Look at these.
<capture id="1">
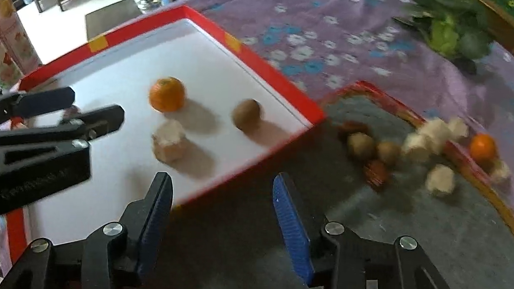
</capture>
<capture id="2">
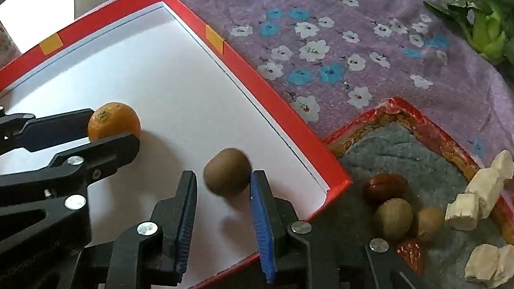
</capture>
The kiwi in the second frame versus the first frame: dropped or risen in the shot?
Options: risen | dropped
dropped
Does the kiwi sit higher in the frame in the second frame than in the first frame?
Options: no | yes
no
